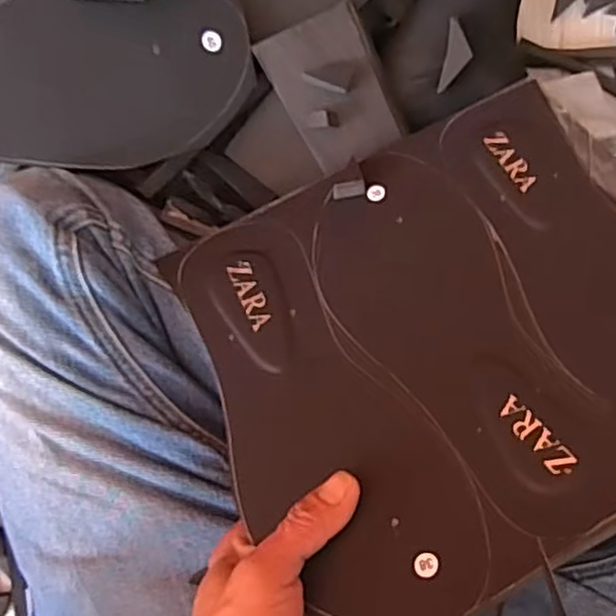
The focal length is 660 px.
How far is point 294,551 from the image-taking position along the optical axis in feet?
0.916

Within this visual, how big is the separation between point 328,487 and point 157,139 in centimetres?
23.8

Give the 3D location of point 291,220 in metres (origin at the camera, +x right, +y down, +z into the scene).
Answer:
(-0.008, -0.050, 0.397)

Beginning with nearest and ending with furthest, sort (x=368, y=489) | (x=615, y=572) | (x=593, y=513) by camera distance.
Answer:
(x=593, y=513), (x=368, y=489), (x=615, y=572)

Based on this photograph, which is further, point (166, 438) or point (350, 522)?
point (166, 438)

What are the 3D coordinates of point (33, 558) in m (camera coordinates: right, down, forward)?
(-0.153, 0.143, 0.387)

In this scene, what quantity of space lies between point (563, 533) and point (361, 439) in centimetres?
10.5

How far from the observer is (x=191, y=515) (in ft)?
1.234

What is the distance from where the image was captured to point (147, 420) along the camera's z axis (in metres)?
0.373

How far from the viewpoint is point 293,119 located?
0.422 meters

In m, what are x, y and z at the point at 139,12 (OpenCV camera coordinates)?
(-0.090, -0.162, 0.397)

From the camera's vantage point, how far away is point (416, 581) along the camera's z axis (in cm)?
27.4

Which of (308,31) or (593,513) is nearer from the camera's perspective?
(593,513)

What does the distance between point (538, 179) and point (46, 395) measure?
0.977ft

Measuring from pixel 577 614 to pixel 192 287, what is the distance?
28.9cm

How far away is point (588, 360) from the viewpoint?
0.311 m

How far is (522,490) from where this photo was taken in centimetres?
28.3

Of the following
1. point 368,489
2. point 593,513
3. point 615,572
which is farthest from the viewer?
point 615,572

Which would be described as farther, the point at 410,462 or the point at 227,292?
the point at 227,292

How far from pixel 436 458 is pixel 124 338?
18.2 centimetres

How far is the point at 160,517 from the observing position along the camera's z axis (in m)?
0.375

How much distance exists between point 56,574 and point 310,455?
0.170 metres

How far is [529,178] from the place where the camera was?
14.78 inches
